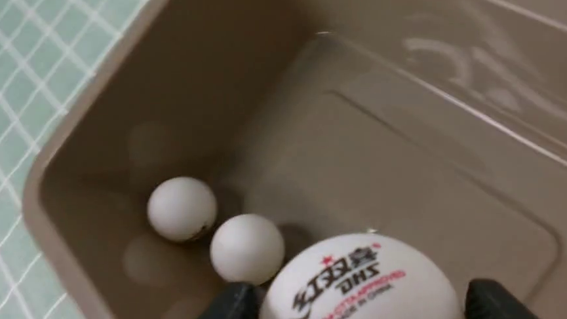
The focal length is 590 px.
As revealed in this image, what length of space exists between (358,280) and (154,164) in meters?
0.32

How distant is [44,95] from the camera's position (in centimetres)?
54.1

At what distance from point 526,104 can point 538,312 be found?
3.84 inches

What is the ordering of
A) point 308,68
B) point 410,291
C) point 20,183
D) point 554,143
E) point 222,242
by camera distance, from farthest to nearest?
1. point 20,183
2. point 308,68
3. point 222,242
4. point 554,143
5. point 410,291

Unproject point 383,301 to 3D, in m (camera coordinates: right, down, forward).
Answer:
(0.017, 0.024, 0.098)

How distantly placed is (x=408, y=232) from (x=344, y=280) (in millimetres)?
221

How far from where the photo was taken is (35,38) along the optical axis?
1.905 ft

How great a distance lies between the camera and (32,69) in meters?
0.56

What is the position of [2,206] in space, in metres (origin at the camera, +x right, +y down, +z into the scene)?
(-0.229, 0.039, 0.514)

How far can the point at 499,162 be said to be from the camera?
11.83 inches

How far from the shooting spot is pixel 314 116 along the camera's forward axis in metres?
0.38

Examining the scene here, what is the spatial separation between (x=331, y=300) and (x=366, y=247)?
0.047ft

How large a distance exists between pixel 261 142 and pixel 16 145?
254 millimetres

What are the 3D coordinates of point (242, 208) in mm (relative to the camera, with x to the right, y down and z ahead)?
(-26, 31, 380)

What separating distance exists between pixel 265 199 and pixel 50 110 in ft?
0.82

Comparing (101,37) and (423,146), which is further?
(101,37)

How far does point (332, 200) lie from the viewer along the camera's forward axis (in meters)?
0.35

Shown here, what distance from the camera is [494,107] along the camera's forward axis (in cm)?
30.5

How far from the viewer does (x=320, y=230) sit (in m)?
0.34

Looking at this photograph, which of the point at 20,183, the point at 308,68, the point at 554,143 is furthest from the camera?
the point at 20,183

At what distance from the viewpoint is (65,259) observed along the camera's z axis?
0.32m

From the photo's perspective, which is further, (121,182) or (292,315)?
(121,182)

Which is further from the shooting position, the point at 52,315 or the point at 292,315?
the point at 52,315
